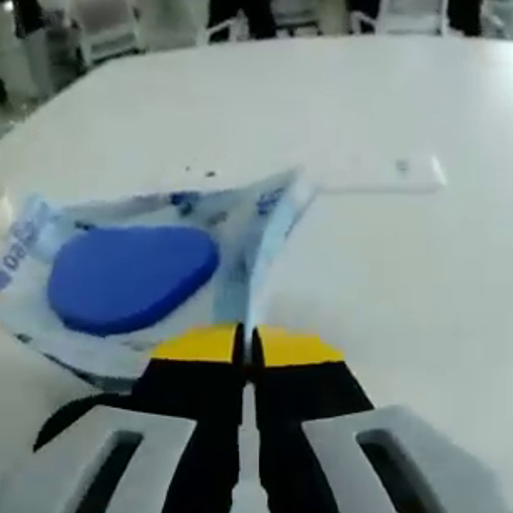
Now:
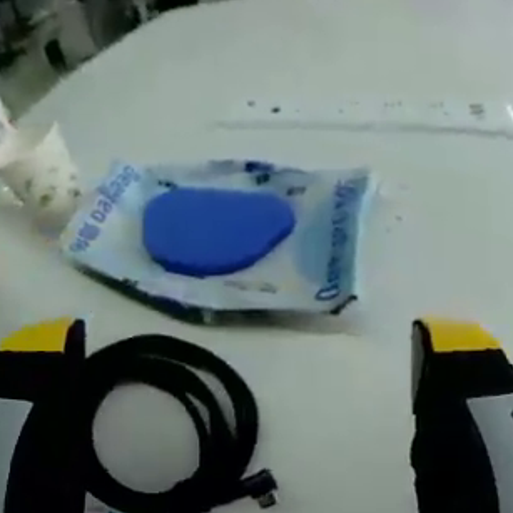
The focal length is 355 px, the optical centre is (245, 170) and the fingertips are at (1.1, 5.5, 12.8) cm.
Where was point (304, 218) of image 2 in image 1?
[227, 252]
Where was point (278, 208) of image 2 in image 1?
[197, 242]
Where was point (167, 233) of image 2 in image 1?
[74, 283]
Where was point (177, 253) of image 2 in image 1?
[81, 306]
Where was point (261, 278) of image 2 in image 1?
[169, 332]
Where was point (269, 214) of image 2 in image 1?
[187, 251]
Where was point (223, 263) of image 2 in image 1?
[127, 315]
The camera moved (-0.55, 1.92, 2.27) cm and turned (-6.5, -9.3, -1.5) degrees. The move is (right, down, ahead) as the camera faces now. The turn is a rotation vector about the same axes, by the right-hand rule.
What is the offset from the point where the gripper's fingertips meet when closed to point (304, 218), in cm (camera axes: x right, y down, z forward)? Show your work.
Same point in image 1: (227, 252)
Lens distortion: too large to triangulate
Estimated depth ≈ 21.9 cm
Right of the camera = (x - centre x) * depth / focal length = (304 - 245) * 21.9 / 355 = 3.6 cm
Down from the camera = (y - centre y) * depth / focal length = (218 - 170) * 21.9 / 355 = 3.0 cm
From the fingertips = (right, down, depth) - fingertips = (3.6, 3.0, 21.9) - (1.1, 5.5, 12.8) = (2.5, -2.5, 9.1) cm
Between the fingers? no
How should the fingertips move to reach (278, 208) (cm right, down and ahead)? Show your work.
Same point in image 1: (197, 242)
Lens distortion: too large to triangulate
Estimated depth ≈ 22.5 cm
Right of the camera = (x - centre x) * depth / focal length = (278 - 245) * 22.5 / 355 = 2.1 cm
Down from the camera = (y - centre y) * depth / focal length = (208 - 170) * 22.5 / 355 = 2.4 cm
From the fingertips = (right, down, depth) - fingertips = (2.1, 2.4, 22.5) - (1.1, 5.5, 12.8) = (1.0, -3.1, 9.7) cm
Between the fingers? no
